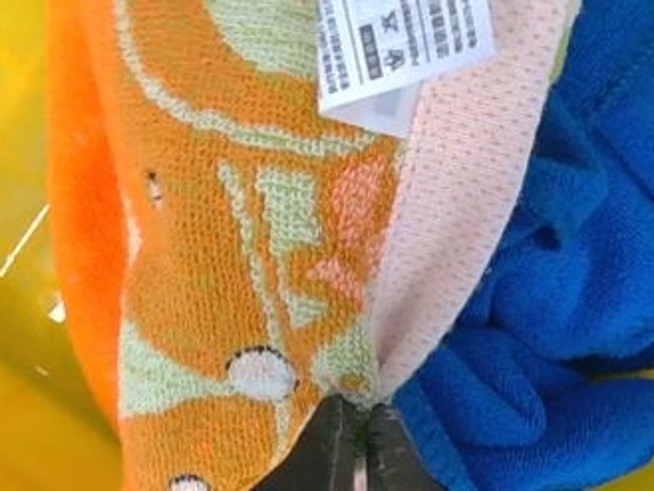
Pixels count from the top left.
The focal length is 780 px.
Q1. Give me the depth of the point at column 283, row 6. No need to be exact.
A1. Roughly 14 cm.

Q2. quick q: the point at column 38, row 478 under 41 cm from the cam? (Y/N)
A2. Y

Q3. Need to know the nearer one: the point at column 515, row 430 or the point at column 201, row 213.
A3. It's the point at column 201, row 213.

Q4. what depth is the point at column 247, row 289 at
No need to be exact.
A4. The depth is 14 cm.

